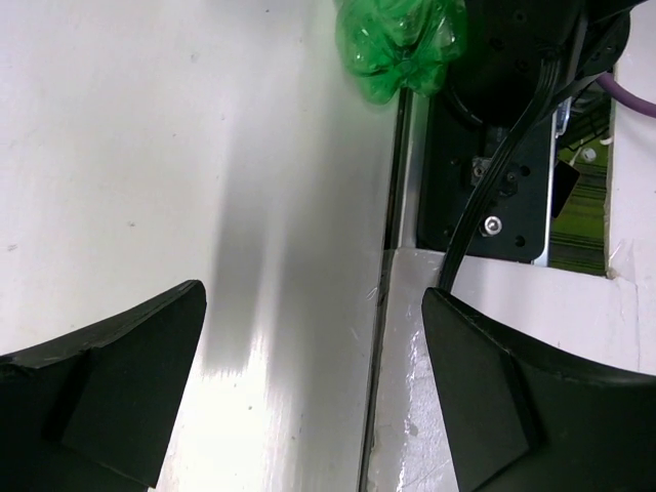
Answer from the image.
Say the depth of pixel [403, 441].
about 0.210 m

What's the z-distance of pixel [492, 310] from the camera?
about 0.220 m

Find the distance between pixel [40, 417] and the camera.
about 0.067 m

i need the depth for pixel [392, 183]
about 0.228 m

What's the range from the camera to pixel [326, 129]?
about 0.228 m

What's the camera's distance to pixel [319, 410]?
about 0.212 m

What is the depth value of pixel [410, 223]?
about 0.223 m

